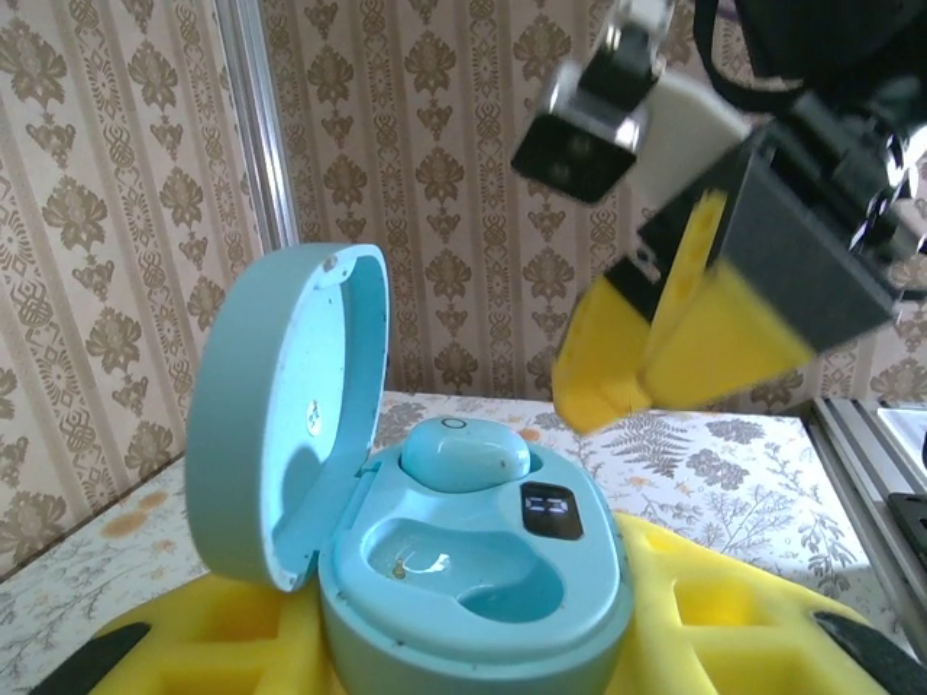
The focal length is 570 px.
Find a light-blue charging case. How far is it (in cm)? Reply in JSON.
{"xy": [449, 600], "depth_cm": 6.1}
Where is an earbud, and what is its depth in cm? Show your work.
Position in the image: (455, 455)
Edge pixels: (401, 455), (529, 455)
Apparent size = 529 - 401 = 128 px
Physical size ≈ 2.0 cm
Distance from the camera = focal length * physical size / apparent size = 570 * 2.0 / 128 = 8.9 cm
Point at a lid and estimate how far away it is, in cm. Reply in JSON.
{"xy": [246, 466], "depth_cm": 5.2}
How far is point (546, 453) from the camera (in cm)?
9.8
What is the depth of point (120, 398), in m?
0.617
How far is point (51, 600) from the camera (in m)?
0.466
